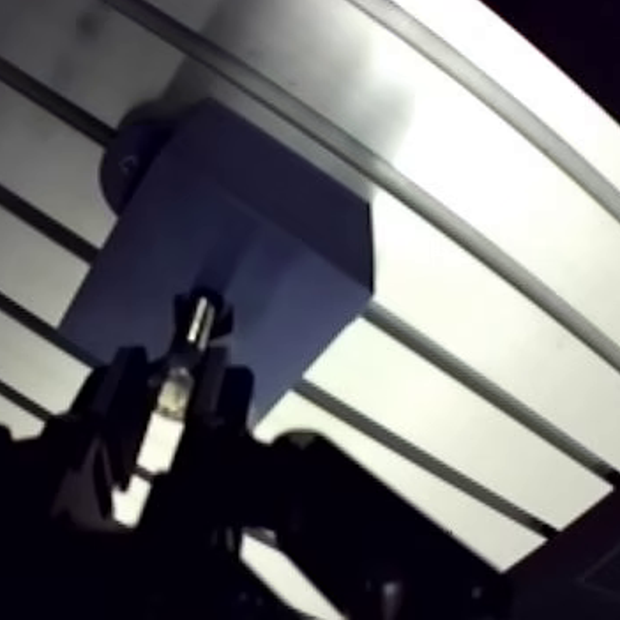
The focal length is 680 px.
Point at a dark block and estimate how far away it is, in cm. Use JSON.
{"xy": [242, 226], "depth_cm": 19.1}
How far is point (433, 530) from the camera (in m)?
0.105
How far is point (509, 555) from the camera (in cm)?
35.3
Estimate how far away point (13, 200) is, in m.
0.276
